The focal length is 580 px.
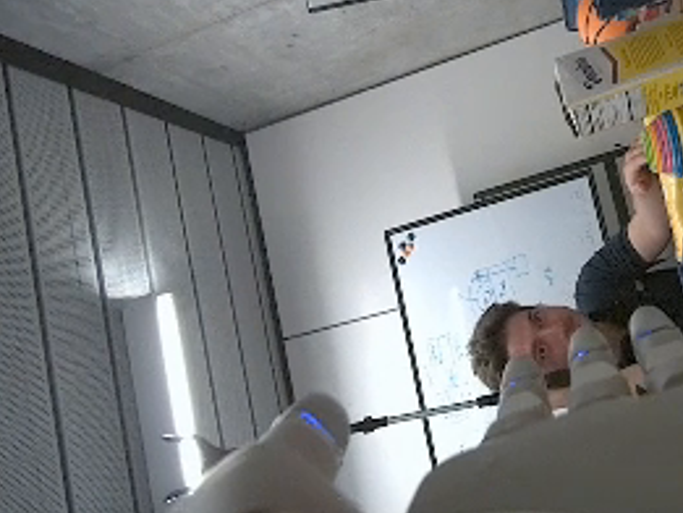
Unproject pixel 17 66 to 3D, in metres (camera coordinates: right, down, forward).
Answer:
(-0.866, -0.487, 1.861)

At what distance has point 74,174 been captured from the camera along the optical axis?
6.356ft

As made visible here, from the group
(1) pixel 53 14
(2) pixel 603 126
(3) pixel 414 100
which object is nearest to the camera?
(2) pixel 603 126

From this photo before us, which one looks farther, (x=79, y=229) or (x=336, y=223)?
(x=336, y=223)

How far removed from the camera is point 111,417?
71.91 inches

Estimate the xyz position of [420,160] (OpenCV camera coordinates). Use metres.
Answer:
(0.345, -0.370, 2.426)

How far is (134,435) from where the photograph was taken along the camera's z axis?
187.2cm

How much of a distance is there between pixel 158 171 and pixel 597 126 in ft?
6.16

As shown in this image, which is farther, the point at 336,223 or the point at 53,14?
the point at 336,223

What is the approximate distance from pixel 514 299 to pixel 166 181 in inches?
51.28

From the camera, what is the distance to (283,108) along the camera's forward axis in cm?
260.8

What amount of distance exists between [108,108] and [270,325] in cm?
96.9

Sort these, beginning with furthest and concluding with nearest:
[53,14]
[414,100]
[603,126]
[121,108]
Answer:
[414,100], [121,108], [53,14], [603,126]

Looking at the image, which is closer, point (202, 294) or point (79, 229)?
point (79, 229)

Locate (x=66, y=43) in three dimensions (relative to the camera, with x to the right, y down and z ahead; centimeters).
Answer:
(-77.3, -57.9, 193.5)

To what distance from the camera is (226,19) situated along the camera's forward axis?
6.301 ft

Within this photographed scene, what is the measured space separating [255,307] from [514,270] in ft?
3.65

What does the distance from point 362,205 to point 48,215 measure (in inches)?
44.48

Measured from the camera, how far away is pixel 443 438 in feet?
6.72

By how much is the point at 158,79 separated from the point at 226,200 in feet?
1.67

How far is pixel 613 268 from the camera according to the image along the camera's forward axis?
126.0cm

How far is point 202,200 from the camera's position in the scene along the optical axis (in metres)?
2.43

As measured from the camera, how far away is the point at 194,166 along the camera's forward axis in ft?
8.00
